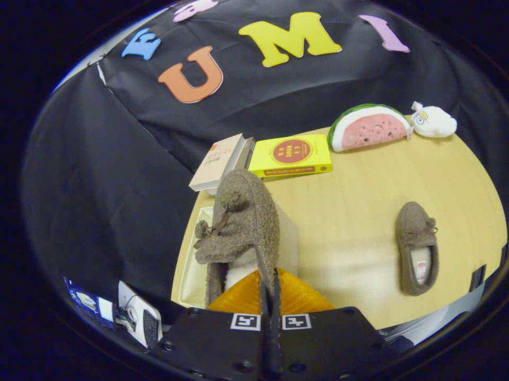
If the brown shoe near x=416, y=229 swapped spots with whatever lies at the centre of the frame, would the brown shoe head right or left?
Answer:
left
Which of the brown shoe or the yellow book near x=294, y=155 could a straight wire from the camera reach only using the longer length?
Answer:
the yellow book
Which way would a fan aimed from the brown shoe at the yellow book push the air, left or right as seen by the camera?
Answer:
left
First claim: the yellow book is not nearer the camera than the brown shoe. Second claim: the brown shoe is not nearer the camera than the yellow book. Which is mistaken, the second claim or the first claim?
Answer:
the second claim
